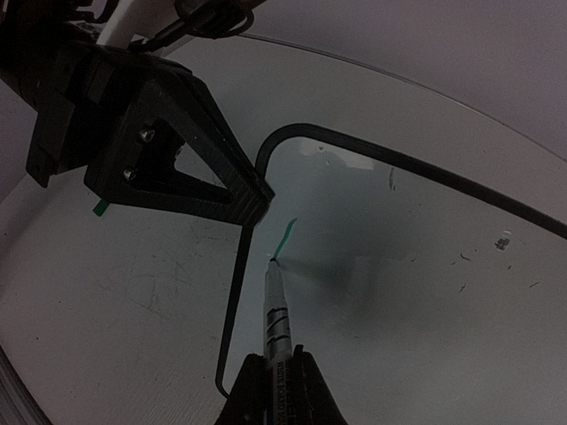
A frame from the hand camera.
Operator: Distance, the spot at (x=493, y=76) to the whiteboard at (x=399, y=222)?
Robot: About 0.483 m.
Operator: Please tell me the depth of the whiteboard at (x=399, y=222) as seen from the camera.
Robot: About 0.122 m.
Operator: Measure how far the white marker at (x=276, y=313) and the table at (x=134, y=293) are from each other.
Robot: About 0.240 m.
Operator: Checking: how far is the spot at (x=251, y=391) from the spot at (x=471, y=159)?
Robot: About 0.440 m.
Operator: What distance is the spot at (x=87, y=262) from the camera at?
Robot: About 0.313 m.
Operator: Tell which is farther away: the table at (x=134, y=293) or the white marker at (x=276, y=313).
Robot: The table.
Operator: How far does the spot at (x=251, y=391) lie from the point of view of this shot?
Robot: About 0.069 m.
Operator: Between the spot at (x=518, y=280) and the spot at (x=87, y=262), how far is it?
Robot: About 0.395 m.
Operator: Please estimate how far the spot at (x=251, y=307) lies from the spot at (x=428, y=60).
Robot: About 0.527 m.
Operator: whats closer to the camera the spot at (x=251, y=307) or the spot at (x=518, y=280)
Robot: The spot at (x=518, y=280).
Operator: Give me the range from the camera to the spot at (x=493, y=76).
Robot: About 0.397 m.
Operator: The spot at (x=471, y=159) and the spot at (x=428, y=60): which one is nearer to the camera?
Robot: The spot at (x=471, y=159).
